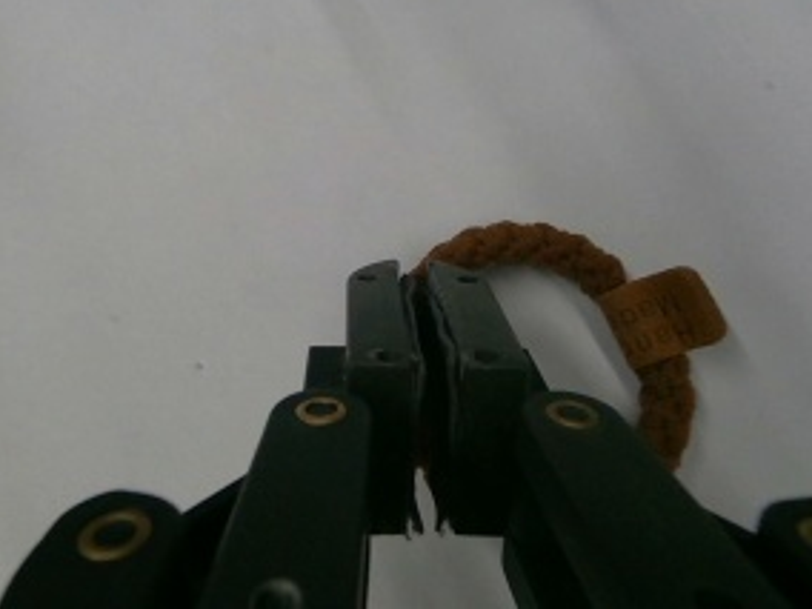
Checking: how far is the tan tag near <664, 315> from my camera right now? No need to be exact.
I'd say 9 cm.
